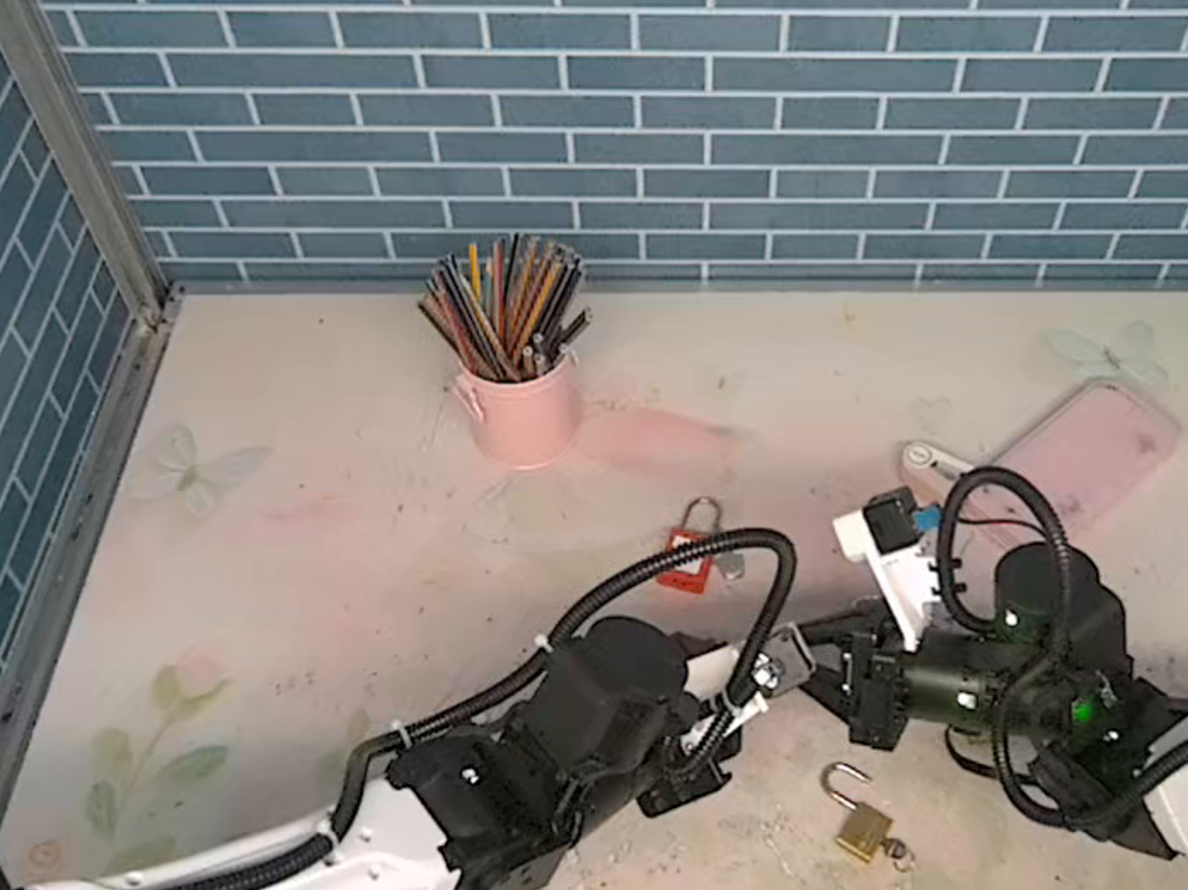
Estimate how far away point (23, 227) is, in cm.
105.8
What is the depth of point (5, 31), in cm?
101.5
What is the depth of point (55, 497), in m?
1.115
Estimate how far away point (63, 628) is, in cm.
100.9
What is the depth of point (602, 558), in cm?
104.2
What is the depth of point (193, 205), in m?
1.196
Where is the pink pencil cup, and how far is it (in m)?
(530, 425), 1.067 m
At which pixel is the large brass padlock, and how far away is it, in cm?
(861, 831), 88.2 cm
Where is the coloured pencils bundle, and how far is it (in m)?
(510, 307), 1.054 m
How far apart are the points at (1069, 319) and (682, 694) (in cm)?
73.1
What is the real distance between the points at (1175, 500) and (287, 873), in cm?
82.3
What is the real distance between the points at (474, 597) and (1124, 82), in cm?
71.0
